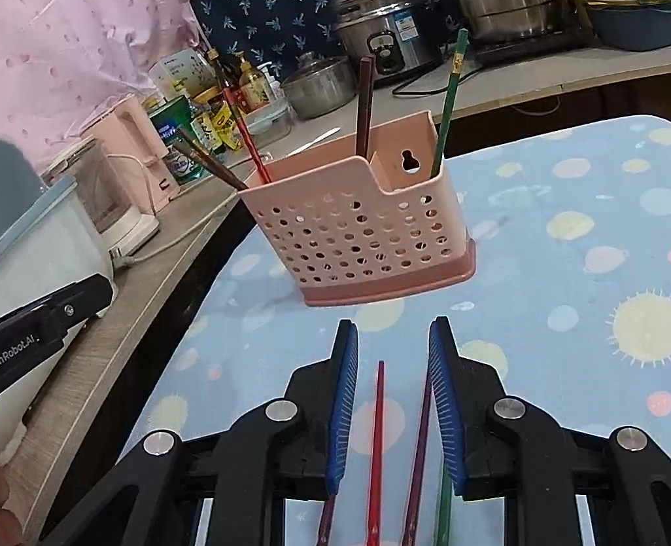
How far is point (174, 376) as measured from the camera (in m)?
0.445

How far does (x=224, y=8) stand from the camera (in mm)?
1114

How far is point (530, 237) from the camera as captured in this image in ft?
1.171

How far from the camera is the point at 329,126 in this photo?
2.749ft

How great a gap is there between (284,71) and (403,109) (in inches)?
28.96

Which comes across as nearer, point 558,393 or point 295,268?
point 558,393

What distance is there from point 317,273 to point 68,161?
522 mm

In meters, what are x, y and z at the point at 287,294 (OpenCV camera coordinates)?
(-0.057, 0.025, 0.475)

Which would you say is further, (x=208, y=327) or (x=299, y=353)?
(x=208, y=327)

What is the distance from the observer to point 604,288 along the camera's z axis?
269 mm

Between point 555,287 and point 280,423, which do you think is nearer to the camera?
point 280,423

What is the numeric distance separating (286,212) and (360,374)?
155mm

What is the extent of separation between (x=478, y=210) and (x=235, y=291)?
1.065 ft

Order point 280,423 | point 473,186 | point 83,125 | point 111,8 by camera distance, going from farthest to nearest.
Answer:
point 111,8, point 83,125, point 473,186, point 280,423

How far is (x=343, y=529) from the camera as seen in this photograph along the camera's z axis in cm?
23.1

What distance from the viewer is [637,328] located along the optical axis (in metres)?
0.229

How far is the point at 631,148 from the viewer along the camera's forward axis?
0.377 m

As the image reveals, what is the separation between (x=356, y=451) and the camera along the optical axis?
0.903ft

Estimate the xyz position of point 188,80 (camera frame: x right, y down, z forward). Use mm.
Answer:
(-487, -590, 1128)

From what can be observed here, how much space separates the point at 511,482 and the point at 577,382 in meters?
0.213

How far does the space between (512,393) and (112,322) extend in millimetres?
479

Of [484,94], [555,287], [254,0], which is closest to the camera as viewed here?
[555,287]

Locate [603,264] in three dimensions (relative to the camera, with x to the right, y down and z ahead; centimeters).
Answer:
(22.3, -0.3, 28.7)
